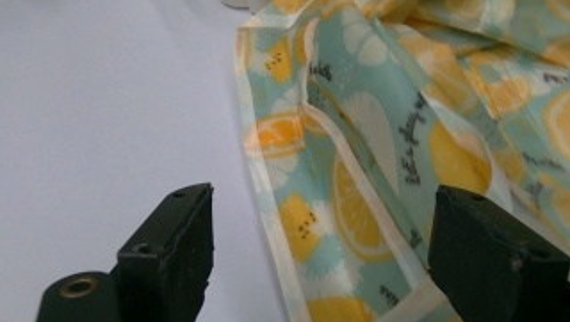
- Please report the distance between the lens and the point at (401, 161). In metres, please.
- roughly 0.118 metres
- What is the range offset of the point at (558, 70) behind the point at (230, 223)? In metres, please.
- roughly 0.030 metres
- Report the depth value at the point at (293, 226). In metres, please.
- roughly 0.154 metres
